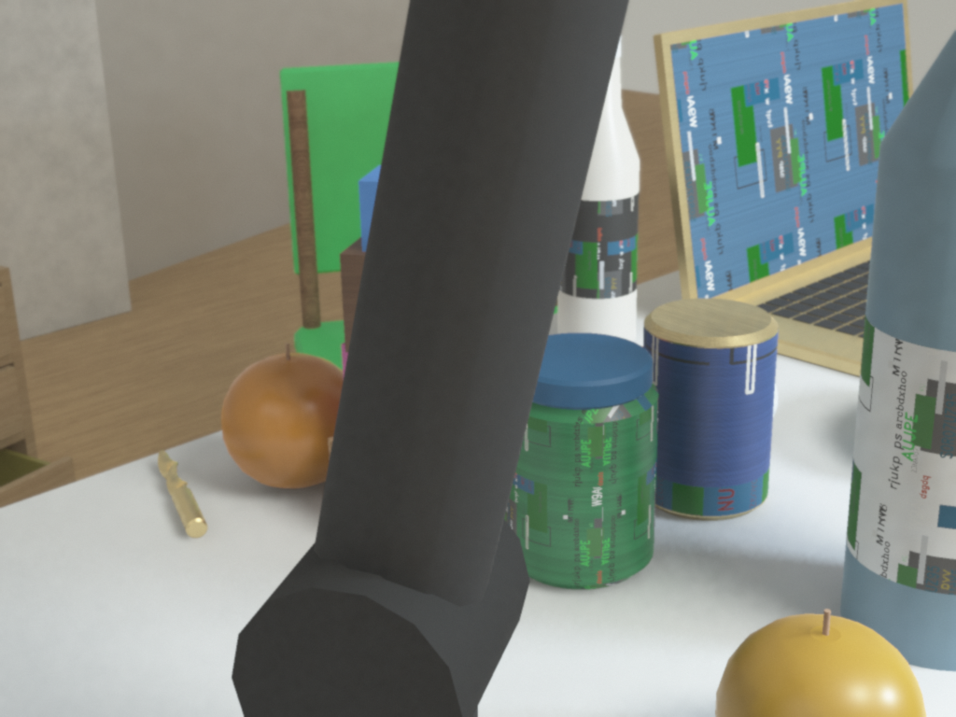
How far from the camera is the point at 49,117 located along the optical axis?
10.835 ft

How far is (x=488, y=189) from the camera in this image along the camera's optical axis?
35.8 cm

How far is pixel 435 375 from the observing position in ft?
1.25

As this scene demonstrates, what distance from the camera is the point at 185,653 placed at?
2.114ft

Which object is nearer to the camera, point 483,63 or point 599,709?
point 483,63

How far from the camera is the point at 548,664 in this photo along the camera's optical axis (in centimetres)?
63.0

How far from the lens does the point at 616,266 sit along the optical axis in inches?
39.29

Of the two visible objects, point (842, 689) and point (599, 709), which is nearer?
point (842, 689)

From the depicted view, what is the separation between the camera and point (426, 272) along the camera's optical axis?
1.215ft

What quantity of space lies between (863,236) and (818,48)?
17.7 cm

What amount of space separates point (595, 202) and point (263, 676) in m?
0.62

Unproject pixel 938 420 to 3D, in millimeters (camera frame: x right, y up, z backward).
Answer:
(198, -27, -579)

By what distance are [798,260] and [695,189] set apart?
0.15m

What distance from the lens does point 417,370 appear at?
38.1 cm

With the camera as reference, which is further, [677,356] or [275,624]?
[677,356]

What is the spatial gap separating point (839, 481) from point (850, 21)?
1.725 feet

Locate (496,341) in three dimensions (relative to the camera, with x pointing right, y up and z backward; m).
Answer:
(0.005, 0.005, -0.379)

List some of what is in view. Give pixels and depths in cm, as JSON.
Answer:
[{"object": "laptop", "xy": [784, 162], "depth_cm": 111.6}]
